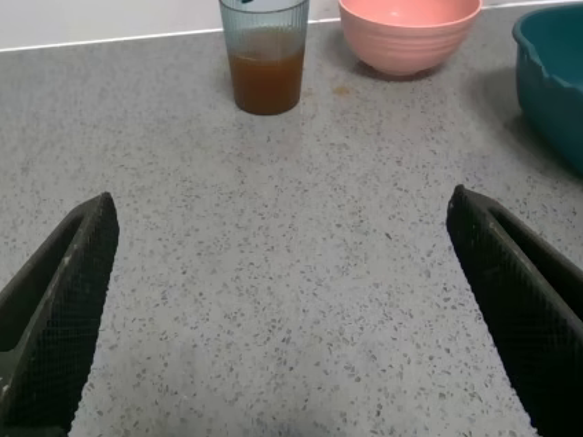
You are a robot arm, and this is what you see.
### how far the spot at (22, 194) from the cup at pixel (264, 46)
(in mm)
256

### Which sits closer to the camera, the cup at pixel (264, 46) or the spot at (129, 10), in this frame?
cup at pixel (264, 46)

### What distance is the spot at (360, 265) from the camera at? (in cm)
32.6

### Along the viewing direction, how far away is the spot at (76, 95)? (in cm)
49.4

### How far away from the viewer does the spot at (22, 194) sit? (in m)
0.375

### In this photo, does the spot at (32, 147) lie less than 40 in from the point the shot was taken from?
yes

